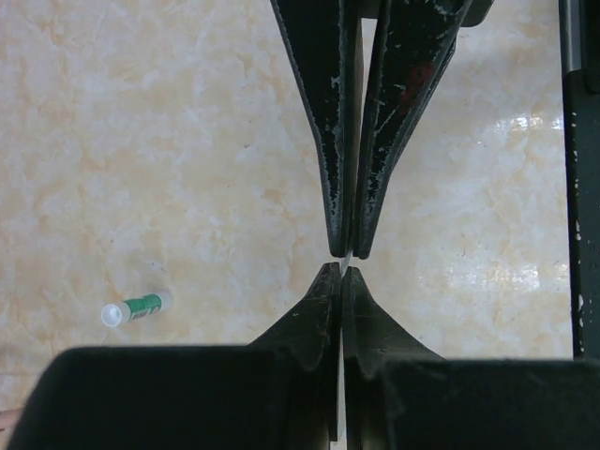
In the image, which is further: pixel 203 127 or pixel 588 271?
pixel 203 127

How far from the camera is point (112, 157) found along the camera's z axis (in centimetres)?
45.9

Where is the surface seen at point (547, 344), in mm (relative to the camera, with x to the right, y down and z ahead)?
(224, 108, 344)

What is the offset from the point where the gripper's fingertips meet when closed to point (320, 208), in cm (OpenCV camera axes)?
(0.6, -3.5, 25.1)

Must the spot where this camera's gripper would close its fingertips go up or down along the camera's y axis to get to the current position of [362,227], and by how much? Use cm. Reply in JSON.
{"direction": "up", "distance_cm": 1.9}

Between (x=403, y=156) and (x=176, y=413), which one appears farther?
(x=403, y=156)

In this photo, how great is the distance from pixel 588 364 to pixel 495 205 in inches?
14.34

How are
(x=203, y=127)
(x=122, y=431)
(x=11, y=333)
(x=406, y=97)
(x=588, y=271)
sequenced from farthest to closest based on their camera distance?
(x=11, y=333), (x=203, y=127), (x=588, y=271), (x=406, y=97), (x=122, y=431)

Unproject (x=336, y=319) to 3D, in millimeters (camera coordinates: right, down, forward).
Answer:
(9, 23, 97)

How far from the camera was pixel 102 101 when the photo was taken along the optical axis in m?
0.464

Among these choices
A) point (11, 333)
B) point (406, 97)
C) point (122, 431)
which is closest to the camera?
point (122, 431)

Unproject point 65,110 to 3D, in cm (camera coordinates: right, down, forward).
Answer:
(-26.0, -12.8, 47.5)

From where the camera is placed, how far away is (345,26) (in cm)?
8.4

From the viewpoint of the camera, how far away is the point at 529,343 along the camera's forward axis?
0.348 m

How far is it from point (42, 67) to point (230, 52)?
0.225 m

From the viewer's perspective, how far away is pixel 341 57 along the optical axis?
8.7cm

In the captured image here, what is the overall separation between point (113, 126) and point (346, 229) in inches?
16.48

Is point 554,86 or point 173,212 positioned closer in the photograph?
point 554,86

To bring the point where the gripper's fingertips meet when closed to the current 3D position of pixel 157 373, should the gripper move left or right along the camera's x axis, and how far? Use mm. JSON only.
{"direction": "left", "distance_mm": 26}

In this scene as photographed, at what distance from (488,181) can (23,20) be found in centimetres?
54.2

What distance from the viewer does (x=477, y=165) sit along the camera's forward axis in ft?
1.189

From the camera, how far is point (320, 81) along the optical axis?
91 millimetres

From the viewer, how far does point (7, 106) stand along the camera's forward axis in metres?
0.495

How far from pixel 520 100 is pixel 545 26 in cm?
7.2

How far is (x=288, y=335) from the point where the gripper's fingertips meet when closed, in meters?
0.067

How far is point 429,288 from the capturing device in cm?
37.1

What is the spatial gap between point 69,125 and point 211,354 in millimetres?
518
